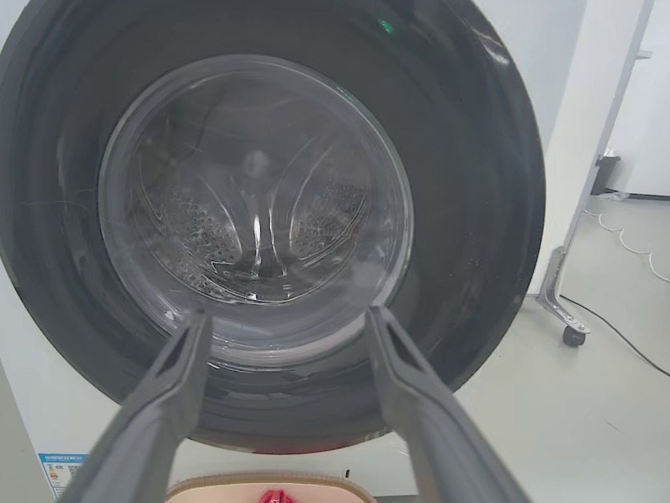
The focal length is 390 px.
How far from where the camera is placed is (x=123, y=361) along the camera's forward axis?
1.172 feet

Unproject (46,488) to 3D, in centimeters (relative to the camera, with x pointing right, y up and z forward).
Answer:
(-40.3, -33.5, 47.1)

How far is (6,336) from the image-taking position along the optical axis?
0.363 meters

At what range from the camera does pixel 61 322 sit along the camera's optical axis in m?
0.331

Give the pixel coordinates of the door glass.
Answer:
(254, 203)

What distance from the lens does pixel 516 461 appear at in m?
0.736

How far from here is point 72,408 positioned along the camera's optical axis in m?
0.417

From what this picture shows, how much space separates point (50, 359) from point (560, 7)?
60.1cm

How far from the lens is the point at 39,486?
0.470 metres

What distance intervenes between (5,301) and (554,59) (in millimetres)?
570

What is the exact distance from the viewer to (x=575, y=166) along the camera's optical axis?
3.258ft

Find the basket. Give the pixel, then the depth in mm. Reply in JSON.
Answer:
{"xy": [218, 493], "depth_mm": 431}

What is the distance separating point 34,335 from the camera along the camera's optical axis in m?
0.371

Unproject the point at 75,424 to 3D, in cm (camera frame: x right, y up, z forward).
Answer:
(-31.8, -21.4, 42.8)
